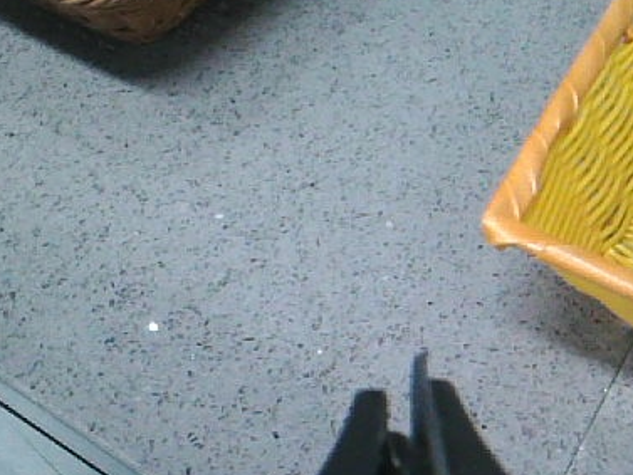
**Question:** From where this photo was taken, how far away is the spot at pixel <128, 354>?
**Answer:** Its depth is about 0.354 meters.

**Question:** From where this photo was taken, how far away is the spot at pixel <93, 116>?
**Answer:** Its depth is about 0.442 meters.

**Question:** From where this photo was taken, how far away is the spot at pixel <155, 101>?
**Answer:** Its depth is about 0.445 meters.

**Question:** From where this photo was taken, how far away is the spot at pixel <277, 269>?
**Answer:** Its depth is about 0.373 meters.

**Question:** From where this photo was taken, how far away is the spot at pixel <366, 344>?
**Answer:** Its depth is about 0.345 meters.

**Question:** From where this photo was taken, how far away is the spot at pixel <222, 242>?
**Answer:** Its depth is about 0.385 meters.

